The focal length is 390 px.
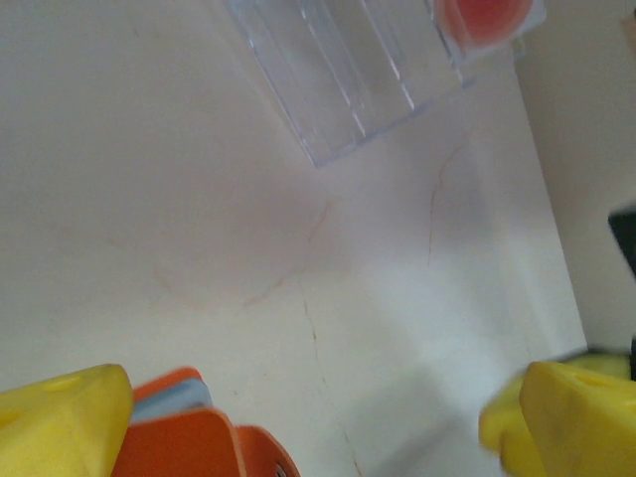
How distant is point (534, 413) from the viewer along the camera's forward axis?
8.8cm

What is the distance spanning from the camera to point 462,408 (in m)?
0.282

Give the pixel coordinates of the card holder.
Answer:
(194, 442)

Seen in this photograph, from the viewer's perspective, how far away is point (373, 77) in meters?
0.228

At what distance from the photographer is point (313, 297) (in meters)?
0.208

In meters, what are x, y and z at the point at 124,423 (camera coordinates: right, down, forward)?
(-0.047, 0.045, 0.093)

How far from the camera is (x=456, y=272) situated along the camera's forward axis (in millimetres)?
314

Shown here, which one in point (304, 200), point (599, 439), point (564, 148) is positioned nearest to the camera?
point (599, 439)

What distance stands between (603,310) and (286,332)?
1.826ft

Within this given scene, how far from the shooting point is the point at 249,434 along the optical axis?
6.40 inches

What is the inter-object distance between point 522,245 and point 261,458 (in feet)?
1.199

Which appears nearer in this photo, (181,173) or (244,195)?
(181,173)

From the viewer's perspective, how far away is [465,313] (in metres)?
0.310

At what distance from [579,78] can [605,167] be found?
13.1cm

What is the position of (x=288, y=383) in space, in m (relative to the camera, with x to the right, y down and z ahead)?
(-0.014, 0.070, 0.187)

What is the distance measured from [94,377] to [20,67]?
0.399 feet

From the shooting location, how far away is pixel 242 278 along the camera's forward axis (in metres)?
0.182

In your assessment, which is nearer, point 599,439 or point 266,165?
point 599,439

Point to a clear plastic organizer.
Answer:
(349,79)
